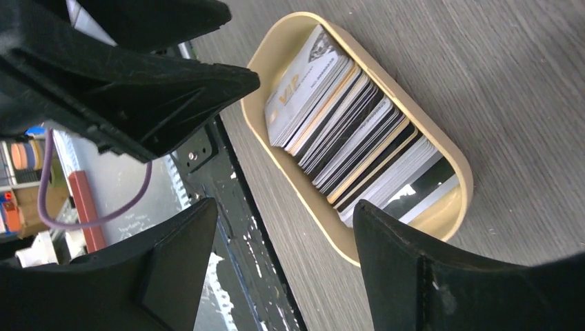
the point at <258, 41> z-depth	11 inches.
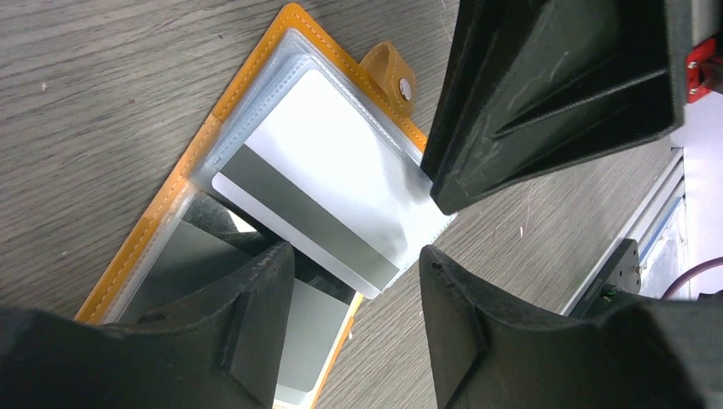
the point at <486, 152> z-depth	5 inches.
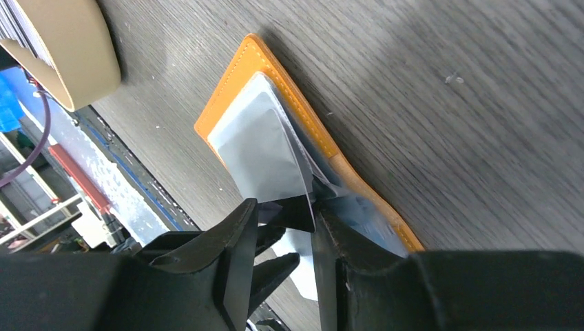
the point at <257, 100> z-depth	5 inches.
